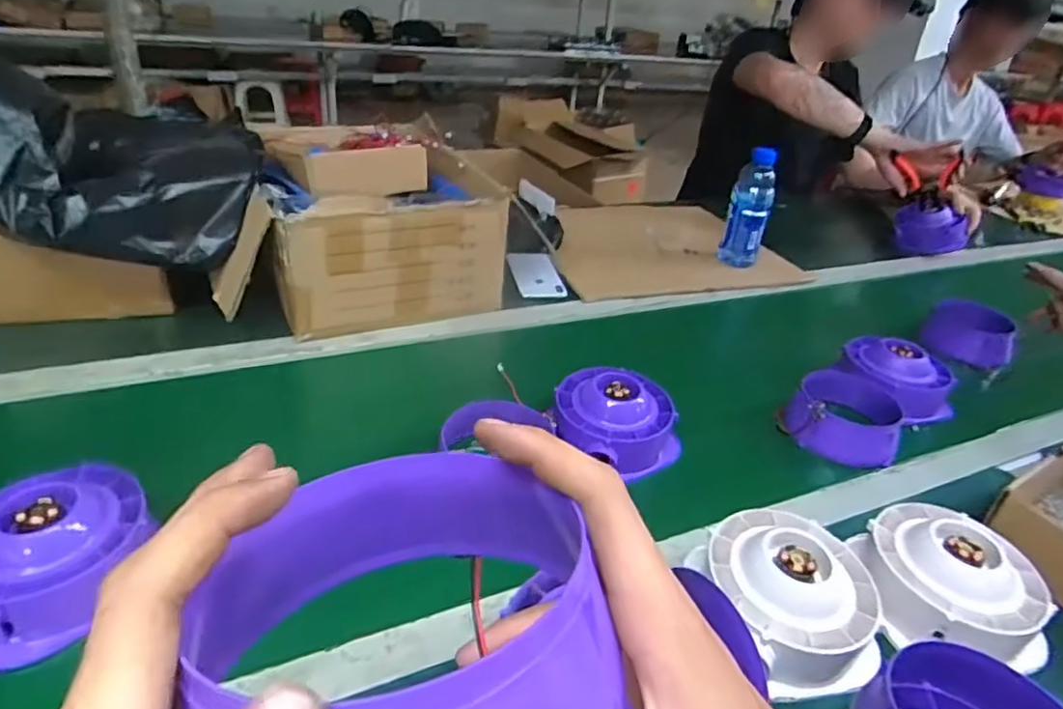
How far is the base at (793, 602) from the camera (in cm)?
49.8
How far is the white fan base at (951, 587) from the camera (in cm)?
52.3
